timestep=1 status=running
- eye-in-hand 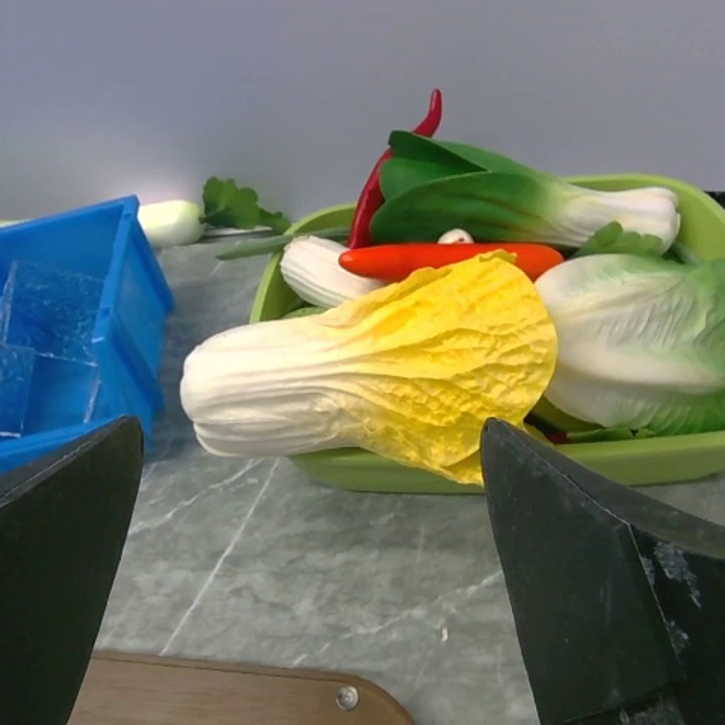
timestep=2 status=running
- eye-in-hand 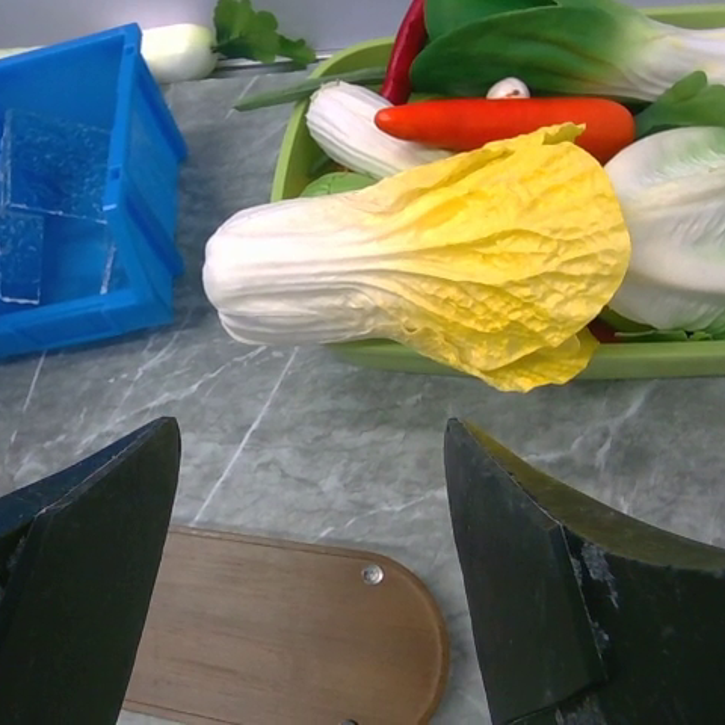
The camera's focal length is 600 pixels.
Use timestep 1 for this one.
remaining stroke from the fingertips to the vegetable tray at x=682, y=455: 9.0 centimeters.
